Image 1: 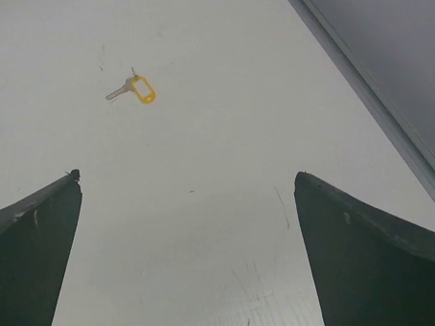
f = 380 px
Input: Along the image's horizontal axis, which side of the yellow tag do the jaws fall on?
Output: right
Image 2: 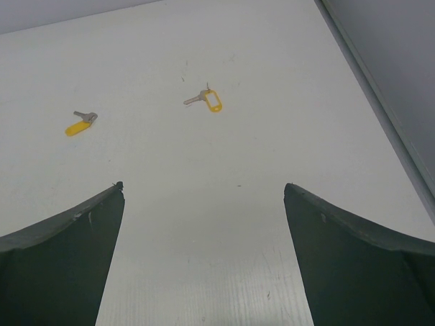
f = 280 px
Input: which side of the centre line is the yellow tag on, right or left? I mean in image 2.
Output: left
